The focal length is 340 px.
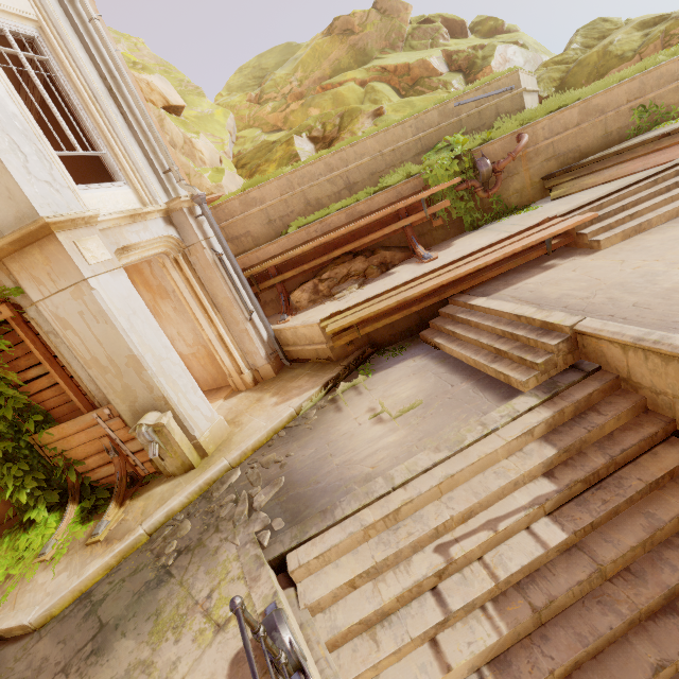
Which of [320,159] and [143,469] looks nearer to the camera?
[143,469]

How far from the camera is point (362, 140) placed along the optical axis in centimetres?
1001

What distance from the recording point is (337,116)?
44.3ft

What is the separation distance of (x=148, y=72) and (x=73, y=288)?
1097 cm

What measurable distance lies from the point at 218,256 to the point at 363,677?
7.39 m

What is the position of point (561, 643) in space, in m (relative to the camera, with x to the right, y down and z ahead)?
(2.02, 2.76, 3.08)

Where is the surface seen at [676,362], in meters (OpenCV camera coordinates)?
(3.62, 0.24, 3.64)

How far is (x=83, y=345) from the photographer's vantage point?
557cm

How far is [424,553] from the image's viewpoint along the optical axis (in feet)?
12.3

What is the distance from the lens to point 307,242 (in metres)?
9.71

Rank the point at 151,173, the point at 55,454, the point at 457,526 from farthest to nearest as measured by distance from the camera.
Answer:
the point at 151,173 → the point at 55,454 → the point at 457,526

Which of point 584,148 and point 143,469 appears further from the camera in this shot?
point 584,148

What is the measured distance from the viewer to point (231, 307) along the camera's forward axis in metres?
8.02

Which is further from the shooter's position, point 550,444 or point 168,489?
point 168,489

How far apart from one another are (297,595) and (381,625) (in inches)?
37.0

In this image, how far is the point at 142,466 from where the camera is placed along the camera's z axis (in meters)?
6.46

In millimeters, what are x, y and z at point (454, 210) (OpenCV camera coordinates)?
(3165, -3545, 9336)

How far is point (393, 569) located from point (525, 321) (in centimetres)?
406

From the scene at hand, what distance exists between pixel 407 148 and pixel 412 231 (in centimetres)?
296

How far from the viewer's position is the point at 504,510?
3.82 m

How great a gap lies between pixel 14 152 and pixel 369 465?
6.76m

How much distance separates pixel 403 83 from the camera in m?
16.5

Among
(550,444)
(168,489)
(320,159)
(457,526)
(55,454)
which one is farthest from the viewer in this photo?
(320,159)
